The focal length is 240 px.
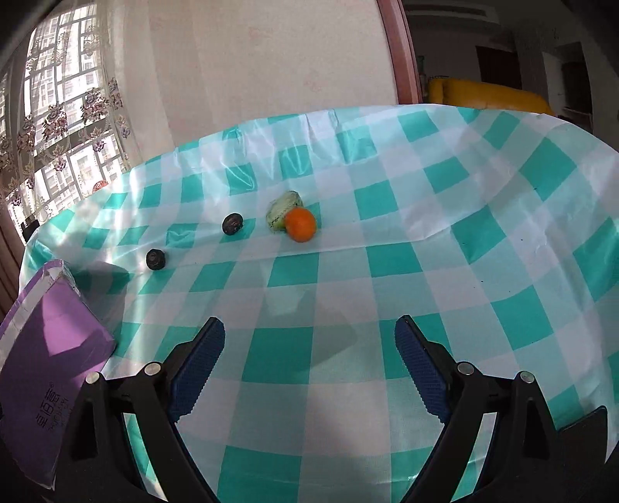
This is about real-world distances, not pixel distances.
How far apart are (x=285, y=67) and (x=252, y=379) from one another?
34.03 inches

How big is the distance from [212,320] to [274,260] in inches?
7.53

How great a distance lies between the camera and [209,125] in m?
0.858

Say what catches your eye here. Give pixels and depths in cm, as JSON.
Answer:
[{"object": "teal-and-white checked tablecloth", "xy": [426, 271], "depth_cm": 22.8}, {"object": "orange", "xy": [301, 223], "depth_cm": 29.4}, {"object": "dark round fruit", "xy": [232, 223], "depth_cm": 36.3}]

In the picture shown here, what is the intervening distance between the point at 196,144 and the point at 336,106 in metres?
0.473

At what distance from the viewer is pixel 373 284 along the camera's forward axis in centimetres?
23.0

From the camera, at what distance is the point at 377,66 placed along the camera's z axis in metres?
0.508

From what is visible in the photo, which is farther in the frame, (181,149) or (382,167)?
(181,149)

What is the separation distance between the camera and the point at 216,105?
0.813 m

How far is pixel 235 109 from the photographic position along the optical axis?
0.799m

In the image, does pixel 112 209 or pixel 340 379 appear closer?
pixel 340 379

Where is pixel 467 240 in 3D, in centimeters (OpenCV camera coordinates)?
(17.4, -1.8, 22.4)

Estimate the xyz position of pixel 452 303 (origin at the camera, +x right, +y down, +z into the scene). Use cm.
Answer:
(12.8, 4.3, 18.7)

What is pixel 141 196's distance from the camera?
1.386ft

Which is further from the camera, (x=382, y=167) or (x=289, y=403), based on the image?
(x=382, y=167)

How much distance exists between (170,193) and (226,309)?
333 mm

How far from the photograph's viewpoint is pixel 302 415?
139 mm

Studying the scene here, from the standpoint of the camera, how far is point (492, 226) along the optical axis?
191 millimetres
